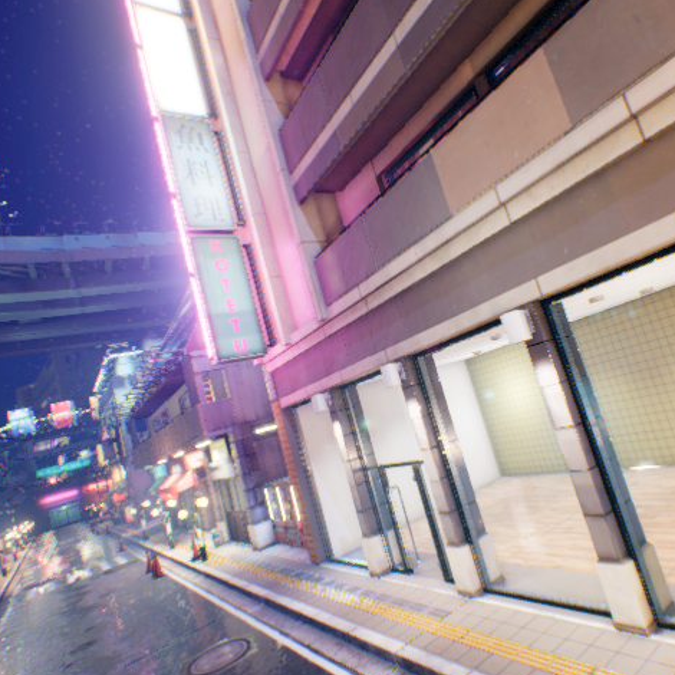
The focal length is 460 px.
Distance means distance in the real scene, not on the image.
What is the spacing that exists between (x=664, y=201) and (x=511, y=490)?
36.7ft

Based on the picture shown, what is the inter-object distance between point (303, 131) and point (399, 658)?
9.61 m

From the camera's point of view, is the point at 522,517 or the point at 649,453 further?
the point at 649,453

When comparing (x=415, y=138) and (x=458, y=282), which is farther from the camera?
(x=415, y=138)

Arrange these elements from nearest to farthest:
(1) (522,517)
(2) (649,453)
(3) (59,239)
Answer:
1. (1) (522,517)
2. (2) (649,453)
3. (3) (59,239)

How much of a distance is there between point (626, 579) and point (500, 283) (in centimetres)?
401

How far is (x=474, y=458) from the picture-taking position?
15.9 metres

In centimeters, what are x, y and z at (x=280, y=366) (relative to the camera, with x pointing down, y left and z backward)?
(80, 147, -1265)

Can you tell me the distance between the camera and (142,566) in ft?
69.3

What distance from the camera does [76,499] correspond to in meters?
81.3

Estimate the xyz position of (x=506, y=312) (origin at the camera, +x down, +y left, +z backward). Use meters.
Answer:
(-0.36, -2.41, -6.32)

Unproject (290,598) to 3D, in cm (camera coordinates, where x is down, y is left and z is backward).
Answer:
(581, 99, -1036)

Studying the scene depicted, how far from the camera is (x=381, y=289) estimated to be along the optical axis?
27.4ft

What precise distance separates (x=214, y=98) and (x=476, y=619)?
14505mm

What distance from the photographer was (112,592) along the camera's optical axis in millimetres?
17744

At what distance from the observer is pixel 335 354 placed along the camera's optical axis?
1024 centimetres

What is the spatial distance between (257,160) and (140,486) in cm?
3708

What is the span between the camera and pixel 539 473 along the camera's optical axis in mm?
14661

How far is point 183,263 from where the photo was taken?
5150 centimetres

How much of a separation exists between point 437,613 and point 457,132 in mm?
7462

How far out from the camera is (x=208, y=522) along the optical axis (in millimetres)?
23750

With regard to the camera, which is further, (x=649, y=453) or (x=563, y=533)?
(x=649, y=453)

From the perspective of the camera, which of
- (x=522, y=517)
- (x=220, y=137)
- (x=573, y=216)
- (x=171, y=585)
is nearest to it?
(x=573, y=216)
